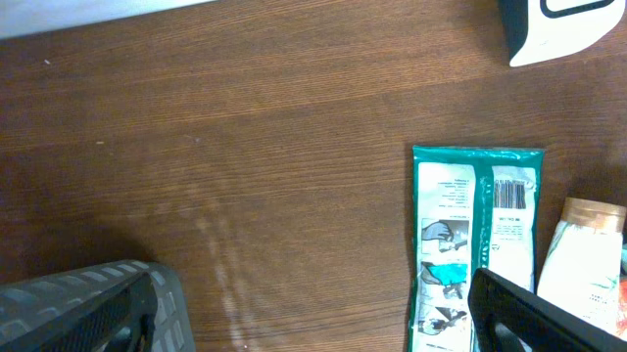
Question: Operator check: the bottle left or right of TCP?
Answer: Right.

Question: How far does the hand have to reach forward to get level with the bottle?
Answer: 0.169 m.

